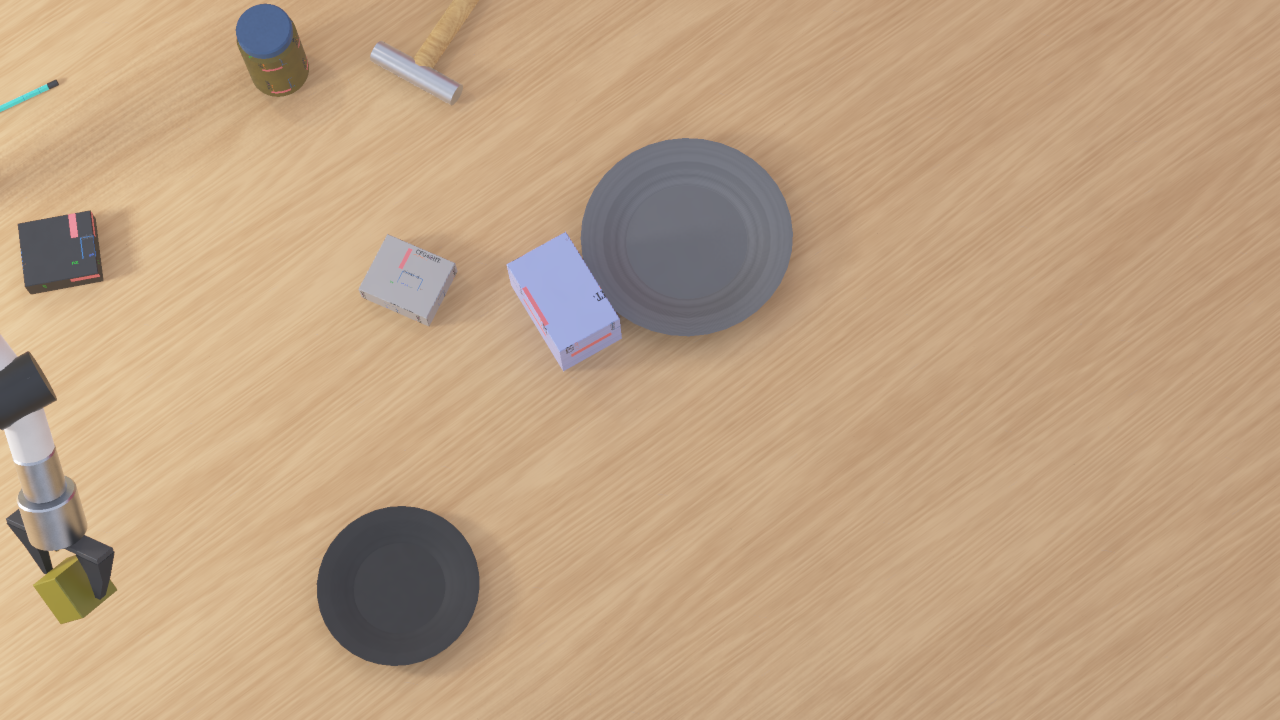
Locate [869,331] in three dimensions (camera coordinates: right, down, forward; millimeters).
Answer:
(255, -32, 2712)

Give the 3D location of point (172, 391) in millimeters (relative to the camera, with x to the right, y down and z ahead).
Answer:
(-519, 35, 2713)

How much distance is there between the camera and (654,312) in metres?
2.712

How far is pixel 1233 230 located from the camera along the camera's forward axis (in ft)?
8.981

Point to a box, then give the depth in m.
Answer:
(564, 301), 2.661 m

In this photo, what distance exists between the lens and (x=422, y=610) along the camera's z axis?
2.624m

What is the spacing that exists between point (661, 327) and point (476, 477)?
0.859 feet

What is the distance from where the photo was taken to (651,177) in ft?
9.076

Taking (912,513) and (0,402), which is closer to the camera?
(0,402)

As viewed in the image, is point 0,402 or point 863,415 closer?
point 0,402

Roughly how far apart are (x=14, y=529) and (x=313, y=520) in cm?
37.0

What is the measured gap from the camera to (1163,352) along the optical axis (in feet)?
8.842

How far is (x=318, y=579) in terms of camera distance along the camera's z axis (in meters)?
2.624

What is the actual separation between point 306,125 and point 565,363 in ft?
1.393

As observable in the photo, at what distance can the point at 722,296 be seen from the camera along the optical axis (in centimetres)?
272.2

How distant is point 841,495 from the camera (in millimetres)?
2654

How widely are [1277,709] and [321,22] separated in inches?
51.93

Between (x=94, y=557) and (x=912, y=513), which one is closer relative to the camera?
(x=94, y=557)

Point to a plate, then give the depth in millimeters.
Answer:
(398, 585), 2633 millimeters
